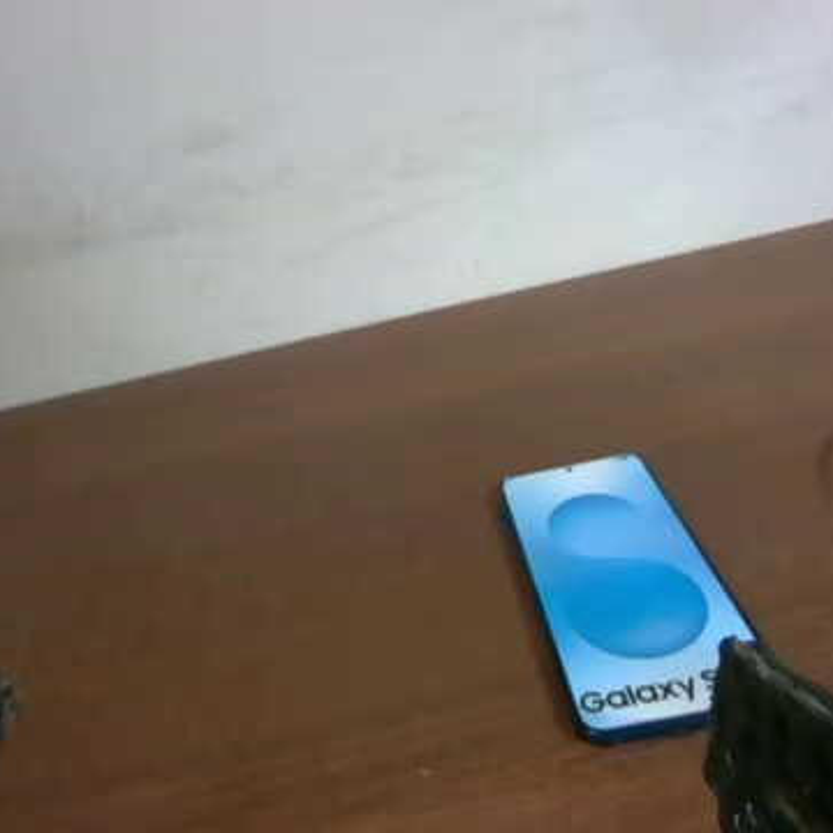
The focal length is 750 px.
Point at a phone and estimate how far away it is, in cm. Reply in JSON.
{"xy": [637, 605], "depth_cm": 30.8}
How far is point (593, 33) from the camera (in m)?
0.536
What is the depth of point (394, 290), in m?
0.617
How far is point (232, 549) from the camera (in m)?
0.408
